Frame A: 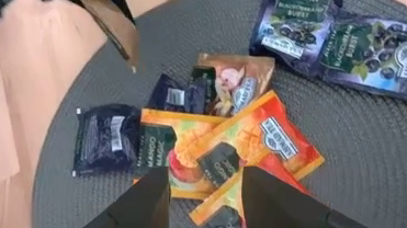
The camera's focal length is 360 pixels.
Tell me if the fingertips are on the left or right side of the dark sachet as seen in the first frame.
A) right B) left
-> A)
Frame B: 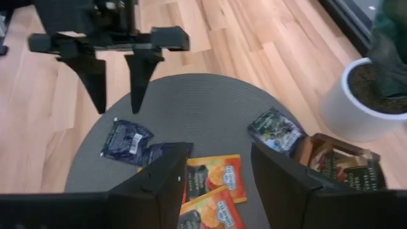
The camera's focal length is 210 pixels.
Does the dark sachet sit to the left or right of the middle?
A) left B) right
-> A)
